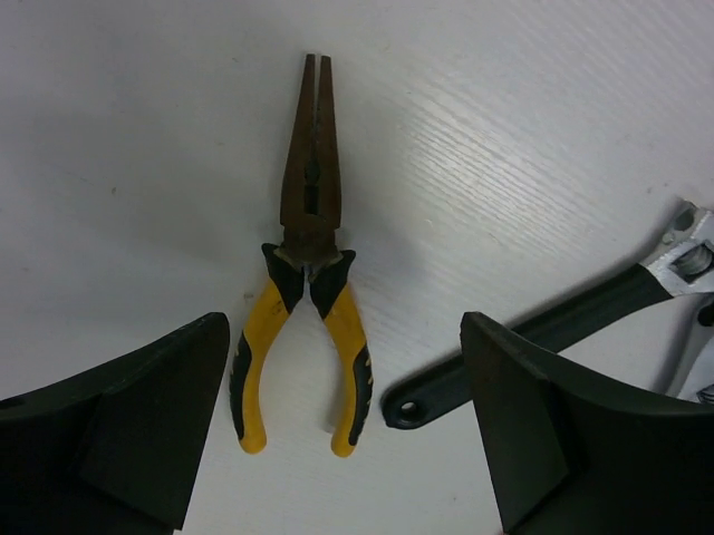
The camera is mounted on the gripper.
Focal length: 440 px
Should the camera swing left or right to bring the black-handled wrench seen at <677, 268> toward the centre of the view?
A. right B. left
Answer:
A
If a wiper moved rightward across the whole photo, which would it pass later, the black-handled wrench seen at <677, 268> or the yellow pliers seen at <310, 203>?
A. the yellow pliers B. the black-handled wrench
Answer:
B
